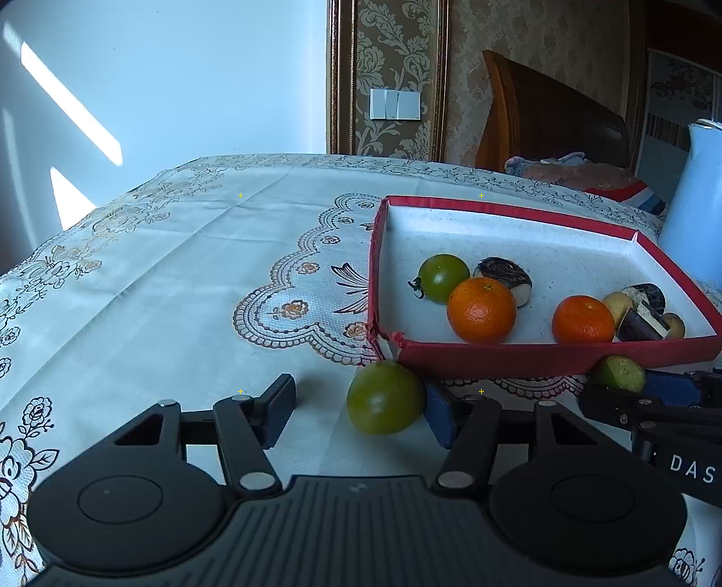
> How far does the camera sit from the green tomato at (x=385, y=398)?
0.132 metres from the camera.
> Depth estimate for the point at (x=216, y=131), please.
About 0.721 metres from the camera.
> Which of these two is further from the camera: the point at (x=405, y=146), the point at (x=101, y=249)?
The point at (x=405, y=146), I'd say.
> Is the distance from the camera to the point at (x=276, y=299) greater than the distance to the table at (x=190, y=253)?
No.
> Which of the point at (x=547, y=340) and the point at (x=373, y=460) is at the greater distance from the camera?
The point at (x=547, y=340) sits farther back.
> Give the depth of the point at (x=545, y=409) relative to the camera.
Roughly 0.085 metres from the viewpoint.
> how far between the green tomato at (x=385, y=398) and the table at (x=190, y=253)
Estimated: 0.239 metres.
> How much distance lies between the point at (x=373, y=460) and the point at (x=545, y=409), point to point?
About 0.080 metres apart.
